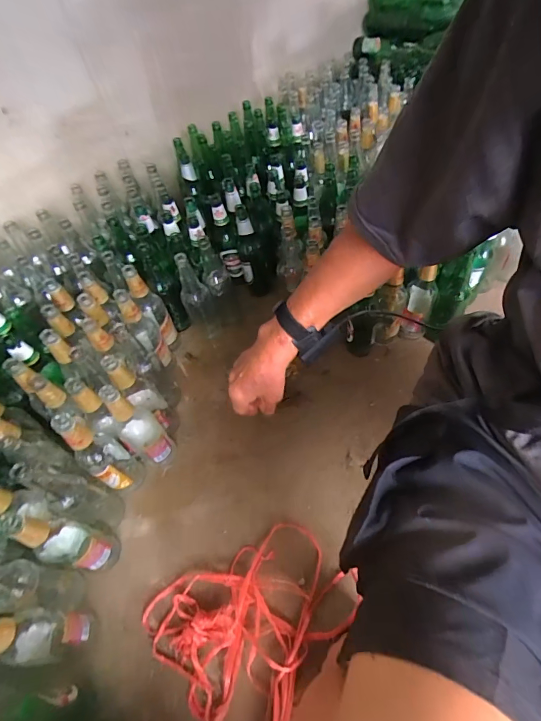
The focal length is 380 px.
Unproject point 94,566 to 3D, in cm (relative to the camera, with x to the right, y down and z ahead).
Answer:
(-30.6, 36.3, 67.7)

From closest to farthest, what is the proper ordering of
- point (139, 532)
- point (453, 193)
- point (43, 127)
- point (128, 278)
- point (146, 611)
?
1. point (453, 193)
2. point (146, 611)
3. point (139, 532)
4. point (128, 278)
5. point (43, 127)

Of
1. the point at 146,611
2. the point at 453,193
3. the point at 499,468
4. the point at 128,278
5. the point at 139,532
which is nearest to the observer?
the point at 453,193

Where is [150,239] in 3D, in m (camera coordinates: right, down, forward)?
(-0.299, -0.302, 1.001)

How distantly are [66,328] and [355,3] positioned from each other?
69.91 inches

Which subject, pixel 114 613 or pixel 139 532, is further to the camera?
pixel 139 532

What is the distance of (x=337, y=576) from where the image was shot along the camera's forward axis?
65.4 cm

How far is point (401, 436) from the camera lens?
15.14 inches

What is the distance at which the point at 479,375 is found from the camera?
1.085ft

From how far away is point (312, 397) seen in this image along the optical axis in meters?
0.89

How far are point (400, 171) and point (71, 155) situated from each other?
1056 millimetres

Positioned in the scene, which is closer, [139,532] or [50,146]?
[139,532]

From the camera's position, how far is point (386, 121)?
1.16 metres

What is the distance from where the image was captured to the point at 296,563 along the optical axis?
2.222ft

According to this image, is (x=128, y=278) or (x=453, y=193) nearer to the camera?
(x=453, y=193)

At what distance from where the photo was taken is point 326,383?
90.6 centimetres

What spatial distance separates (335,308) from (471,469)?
0.25 meters

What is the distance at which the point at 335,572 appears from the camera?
25.98 inches

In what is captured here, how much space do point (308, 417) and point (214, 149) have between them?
81.9 cm

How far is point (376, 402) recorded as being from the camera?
2.860ft

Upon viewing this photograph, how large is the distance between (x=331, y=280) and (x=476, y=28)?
264 mm

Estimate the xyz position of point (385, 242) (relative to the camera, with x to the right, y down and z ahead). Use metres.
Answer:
(0.105, -0.106, 0.342)

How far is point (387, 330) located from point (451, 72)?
28.69 inches
